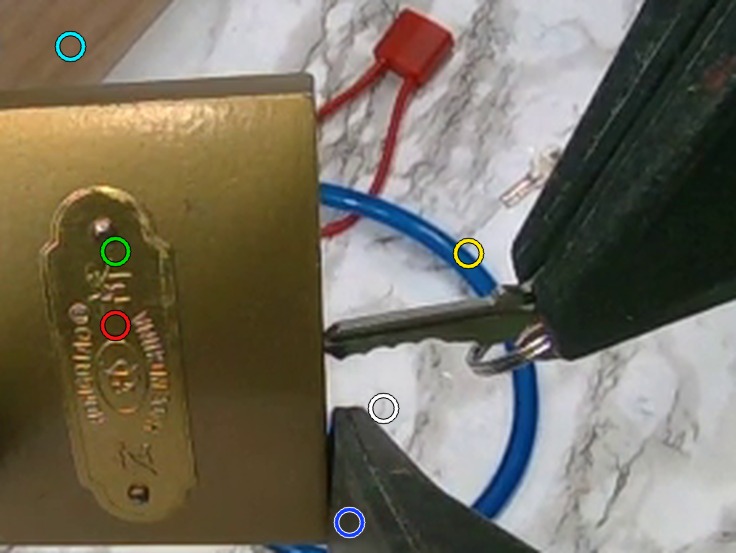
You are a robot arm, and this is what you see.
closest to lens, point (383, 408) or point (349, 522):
Point (349, 522)
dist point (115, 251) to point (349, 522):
42 mm
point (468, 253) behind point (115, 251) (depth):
421 mm
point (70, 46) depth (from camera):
625 mm
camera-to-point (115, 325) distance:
124 mm
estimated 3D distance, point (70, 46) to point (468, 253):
280 mm
